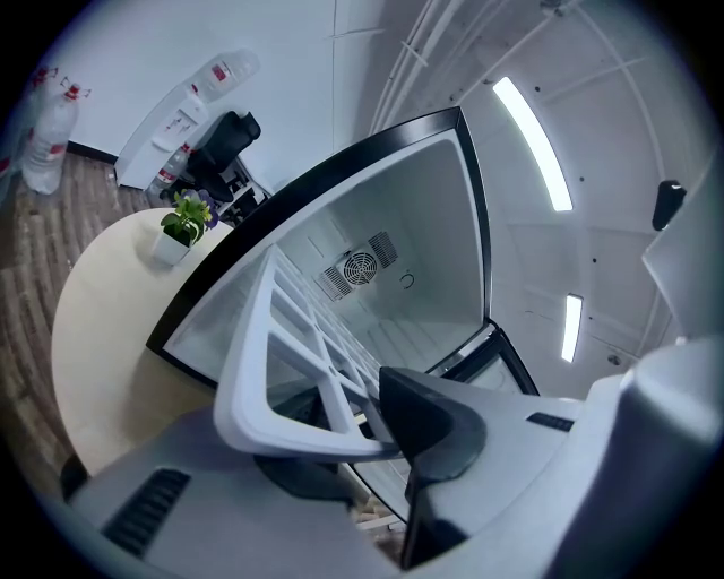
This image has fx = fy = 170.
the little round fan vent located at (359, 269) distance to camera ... 15.6 inches.
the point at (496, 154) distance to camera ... 67.1 inches.
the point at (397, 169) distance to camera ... 9.5 inches.
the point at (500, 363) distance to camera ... 11.2 inches.
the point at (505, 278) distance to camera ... 116.9 inches.
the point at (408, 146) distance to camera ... 4.9 inches.
